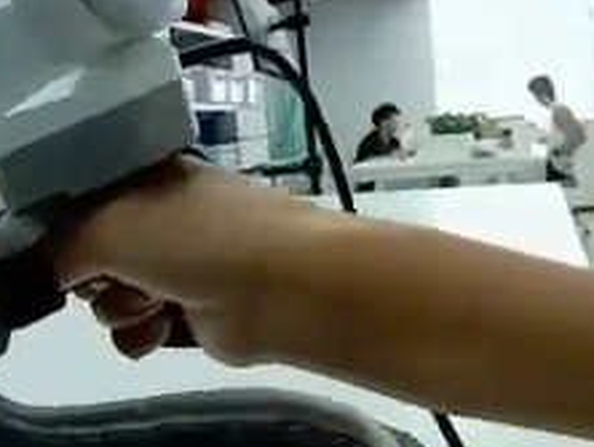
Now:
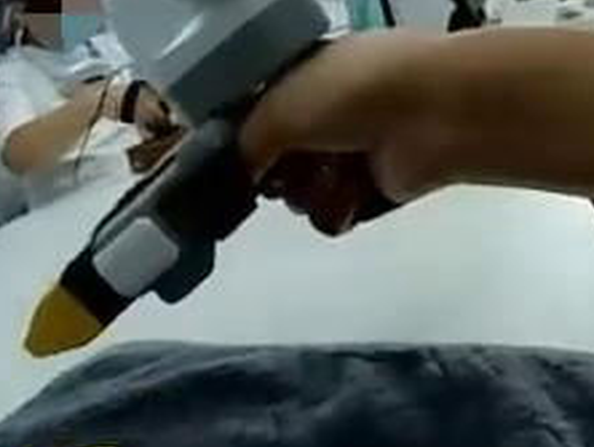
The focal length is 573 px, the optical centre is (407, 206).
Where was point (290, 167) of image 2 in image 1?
moved
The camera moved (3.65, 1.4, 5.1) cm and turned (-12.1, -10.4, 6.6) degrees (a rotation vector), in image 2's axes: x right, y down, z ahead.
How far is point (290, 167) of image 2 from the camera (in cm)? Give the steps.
Match in image 1: it moved, so can't triangulate
Depth ~ 21.0 cm
